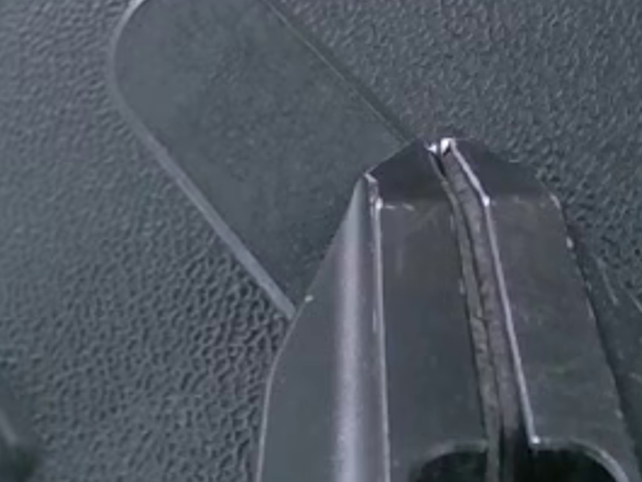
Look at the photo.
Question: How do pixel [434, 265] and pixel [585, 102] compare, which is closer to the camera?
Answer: pixel [434, 265]

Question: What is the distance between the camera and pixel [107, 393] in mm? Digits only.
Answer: 110

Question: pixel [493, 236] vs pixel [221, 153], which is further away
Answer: pixel [221, 153]

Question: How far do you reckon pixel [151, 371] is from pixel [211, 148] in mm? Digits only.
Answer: 27

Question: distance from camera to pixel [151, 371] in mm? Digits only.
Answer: 109

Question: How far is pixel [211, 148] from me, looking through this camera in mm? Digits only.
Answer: 115

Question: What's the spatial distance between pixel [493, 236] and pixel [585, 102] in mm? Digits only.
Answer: 38

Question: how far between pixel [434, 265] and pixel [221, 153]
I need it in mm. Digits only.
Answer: 47

